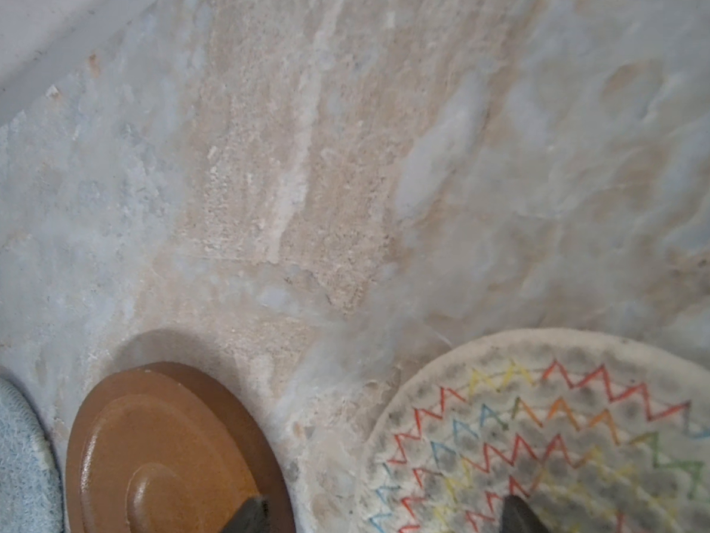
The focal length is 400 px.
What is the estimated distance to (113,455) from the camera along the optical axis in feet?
0.519

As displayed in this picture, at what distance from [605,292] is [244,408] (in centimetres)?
11.3

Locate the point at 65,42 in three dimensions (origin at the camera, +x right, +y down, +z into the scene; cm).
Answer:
(-12.9, -9.4, 19.4)

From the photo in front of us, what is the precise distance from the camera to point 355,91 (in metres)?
0.118

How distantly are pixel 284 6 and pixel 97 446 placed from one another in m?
0.166

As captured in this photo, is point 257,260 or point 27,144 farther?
point 27,144

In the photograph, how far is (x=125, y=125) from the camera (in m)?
0.166

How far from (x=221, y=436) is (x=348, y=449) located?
41 millimetres

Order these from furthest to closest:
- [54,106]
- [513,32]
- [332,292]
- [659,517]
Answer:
[54,106] > [332,292] > [513,32] > [659,517]

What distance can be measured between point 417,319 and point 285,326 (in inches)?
1.75

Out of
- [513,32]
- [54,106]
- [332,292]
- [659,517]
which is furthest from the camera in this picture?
[54,106]

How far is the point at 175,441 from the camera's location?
0.141m

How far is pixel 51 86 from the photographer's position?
19.4cm

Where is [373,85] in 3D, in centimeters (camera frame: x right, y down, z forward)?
(0.5, -4.7, 11.5)

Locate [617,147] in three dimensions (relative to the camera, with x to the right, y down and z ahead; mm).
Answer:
(58, -24, 87)

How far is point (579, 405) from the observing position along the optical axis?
0.276 ft

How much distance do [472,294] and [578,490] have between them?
4.8 cm

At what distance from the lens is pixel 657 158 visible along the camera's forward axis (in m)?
0.084

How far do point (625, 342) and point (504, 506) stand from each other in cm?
4.2

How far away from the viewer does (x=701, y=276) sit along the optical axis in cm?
8.0

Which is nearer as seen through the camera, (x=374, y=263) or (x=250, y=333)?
(x=374, y=263)

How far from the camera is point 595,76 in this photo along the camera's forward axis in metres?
0.089

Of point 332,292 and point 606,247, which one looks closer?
point 606,247
